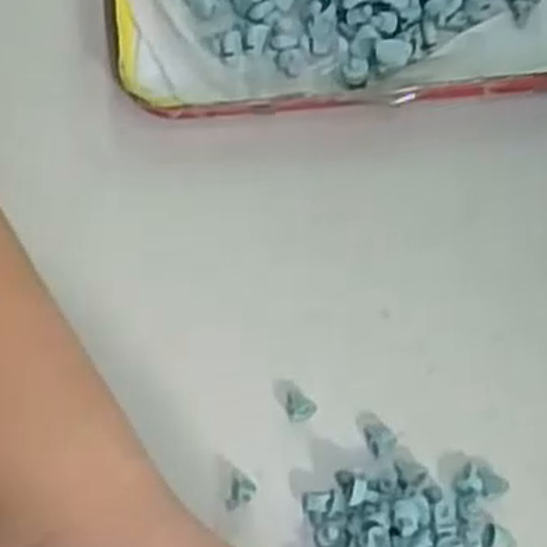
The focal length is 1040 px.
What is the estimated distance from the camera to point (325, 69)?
36.3cm

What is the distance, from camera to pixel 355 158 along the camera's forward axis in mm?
354

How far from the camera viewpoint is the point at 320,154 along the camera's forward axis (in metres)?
0.354

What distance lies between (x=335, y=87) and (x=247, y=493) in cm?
14.1

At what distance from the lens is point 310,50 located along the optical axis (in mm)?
367

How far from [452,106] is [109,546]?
205 mm

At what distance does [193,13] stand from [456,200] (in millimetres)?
115

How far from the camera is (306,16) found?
368 mm

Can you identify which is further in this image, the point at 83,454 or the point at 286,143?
the point at 286,143

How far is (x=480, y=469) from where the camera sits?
0.318m

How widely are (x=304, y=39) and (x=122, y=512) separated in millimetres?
197

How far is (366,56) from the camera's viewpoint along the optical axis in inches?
14.27

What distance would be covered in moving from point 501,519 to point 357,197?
0.111 metres

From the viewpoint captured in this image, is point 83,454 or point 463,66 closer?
point 83,454

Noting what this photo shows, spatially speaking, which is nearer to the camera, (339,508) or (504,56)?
(339,508)

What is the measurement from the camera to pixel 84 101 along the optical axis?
0.366 m

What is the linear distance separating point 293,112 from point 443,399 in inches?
4.30

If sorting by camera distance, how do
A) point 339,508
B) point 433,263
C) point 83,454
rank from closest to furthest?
point 83,454, point 339,508, point 433,263

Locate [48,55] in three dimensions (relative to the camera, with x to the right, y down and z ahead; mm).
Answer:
(-81, -79, 371)

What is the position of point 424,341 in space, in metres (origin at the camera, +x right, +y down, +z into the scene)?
(0.049, 0.022, 0.337)

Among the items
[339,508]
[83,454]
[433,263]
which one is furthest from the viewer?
[433,263]

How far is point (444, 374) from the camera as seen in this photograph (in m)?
0.333

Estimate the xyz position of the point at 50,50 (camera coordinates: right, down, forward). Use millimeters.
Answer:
(-80, -80, 372)
